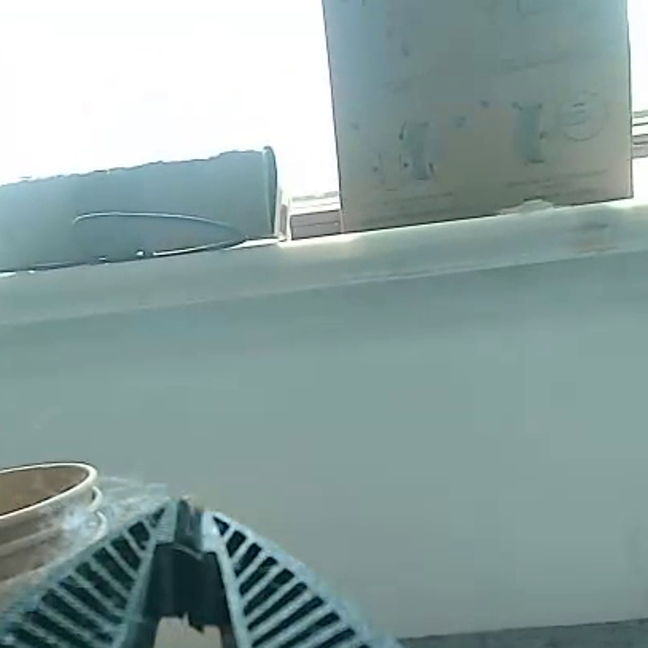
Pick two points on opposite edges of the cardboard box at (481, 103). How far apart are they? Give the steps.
Real span ~ 18.0 cm
Edges: (334, 116), (629, 90)
Span in pixels = sqrt((629 - 334)**2 + (116 - 90)**2) = 296 px
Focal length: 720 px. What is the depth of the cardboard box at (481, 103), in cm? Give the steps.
Distance = focal length * real span / span in pixels = 720 * 18.0 / 296 = 43.8 cm
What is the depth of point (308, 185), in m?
0.86
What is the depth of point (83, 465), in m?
0.24
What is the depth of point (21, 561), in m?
0.19
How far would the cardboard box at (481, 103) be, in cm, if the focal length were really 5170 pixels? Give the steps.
Distance = focal length * real span / span in pixels = 5170 * 18.0 / 296 = 314.4 cm
